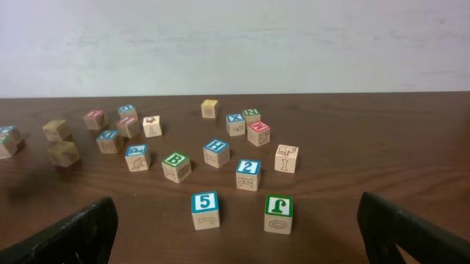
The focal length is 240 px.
Operator: Going to the blue-lettered block near (137, 153) after the cube near (216, 150), would the gripper head right or left?
A) right B) left
Robot: B)
Operator: Which side of the cube near (216, 150), left or right from the camera's view, can a gripper come in from sideways with no risk of bumping the blue-lettered block near (137, 153)?
A) right B) left
Robot: A)
